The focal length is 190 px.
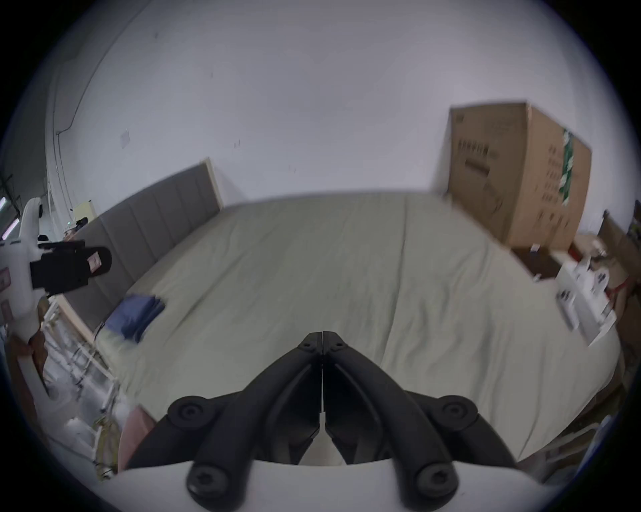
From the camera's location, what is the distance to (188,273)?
22.91 inches

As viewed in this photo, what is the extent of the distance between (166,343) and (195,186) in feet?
3.166

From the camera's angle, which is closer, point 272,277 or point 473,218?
point 272,277

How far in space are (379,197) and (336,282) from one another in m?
0.619

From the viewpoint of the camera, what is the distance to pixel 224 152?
102.4cm

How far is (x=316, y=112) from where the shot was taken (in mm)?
830

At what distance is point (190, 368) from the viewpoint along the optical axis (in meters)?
0.290

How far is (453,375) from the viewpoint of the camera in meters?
0.225

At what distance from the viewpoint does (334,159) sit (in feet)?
3.199

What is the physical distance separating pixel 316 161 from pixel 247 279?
0.802m

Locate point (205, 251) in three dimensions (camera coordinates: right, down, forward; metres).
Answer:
(-0.478, -0.019, 0.697)

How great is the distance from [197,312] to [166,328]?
108 mm

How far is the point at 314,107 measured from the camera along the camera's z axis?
812mm

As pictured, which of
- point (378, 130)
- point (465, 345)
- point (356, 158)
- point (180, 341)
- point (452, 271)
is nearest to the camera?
point (465, 345)

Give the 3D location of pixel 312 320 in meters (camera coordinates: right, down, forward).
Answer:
(-0.015, 0.132, 0.376)

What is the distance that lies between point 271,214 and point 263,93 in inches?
28.78

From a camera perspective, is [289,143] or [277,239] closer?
[277,239]

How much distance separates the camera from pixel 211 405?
0.044 metres

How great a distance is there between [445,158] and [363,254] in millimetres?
860

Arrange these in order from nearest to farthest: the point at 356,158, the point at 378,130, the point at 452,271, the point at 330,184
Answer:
the point at 452,271 → the point at 378,130 → the point at 356,158 → the point at 330,184

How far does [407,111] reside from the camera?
734 mm

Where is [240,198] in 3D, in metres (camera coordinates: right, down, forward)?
(-0.554, -0.405, 1.210)

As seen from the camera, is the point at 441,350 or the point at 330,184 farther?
the point at 330,184
